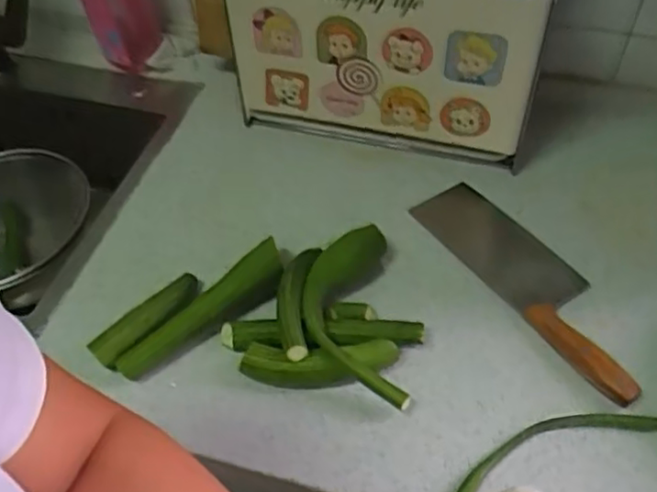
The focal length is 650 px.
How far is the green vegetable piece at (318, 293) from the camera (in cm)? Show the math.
Opposite edges: (368, 224), (396, 408)
Physical span ~ 18.8 cm
Apparent span = sqrt((396 - 368)**2 + (408 - 224)**2) = 186 px
Depth = focal length * physical span / apparent span = 650 * 18.8 / 186 = 65.7 cm
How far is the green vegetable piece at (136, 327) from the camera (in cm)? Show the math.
Opposite edges: (97, 360), (194, 275)
Physical span ~ 13.2 cm
Apparent span = sqrt((194 - 97)**2 + (360 - 275)**2) = 129 px
Depth = focal length * physical span / apparent span = 650 * 13.2 / 129 = 66.5 cm
